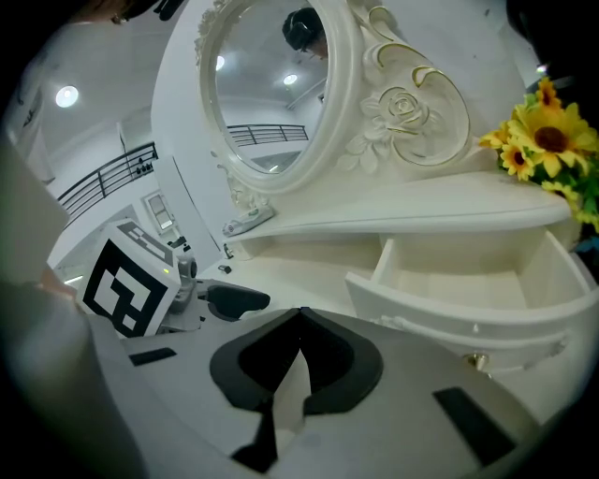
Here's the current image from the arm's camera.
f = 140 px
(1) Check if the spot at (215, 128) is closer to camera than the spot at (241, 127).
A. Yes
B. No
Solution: A
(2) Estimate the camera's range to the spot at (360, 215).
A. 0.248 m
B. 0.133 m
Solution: B
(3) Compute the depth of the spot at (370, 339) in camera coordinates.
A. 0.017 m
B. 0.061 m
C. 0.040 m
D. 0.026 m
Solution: B
